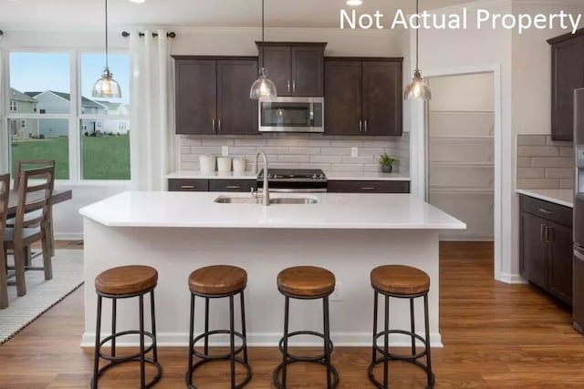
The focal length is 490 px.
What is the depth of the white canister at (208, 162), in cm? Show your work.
Endpoints: (207, 154), (207, 173)
True span ≈ 21.7 cm
Span in pixels = 173 − 154 = 19 px
Distance from the camera = focal length × true span ÷ span in pixels = 490 × 21.7 ÷ 19 = 559.6 cm
